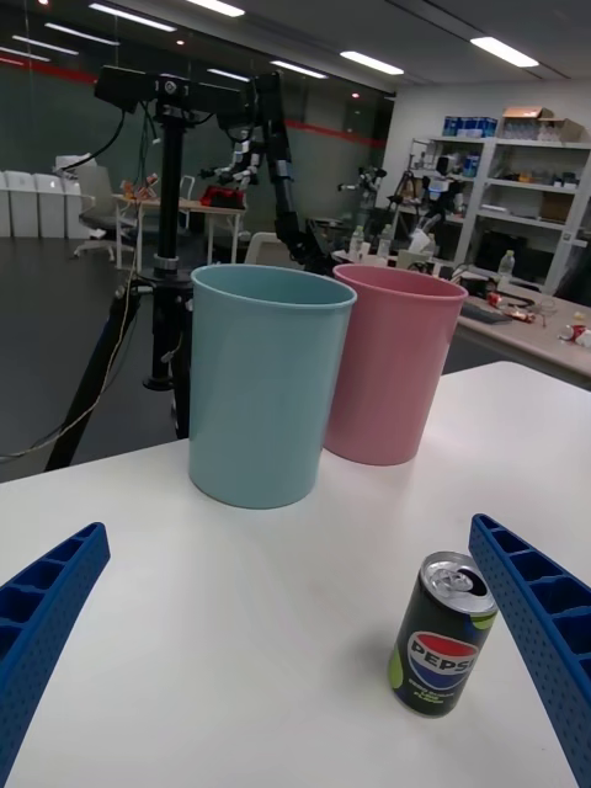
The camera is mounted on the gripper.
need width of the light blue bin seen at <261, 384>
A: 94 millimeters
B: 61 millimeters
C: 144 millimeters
C
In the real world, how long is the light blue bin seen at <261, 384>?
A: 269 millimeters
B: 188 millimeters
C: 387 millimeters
A
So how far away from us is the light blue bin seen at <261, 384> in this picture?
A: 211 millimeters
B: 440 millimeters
B
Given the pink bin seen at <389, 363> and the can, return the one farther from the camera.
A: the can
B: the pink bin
B
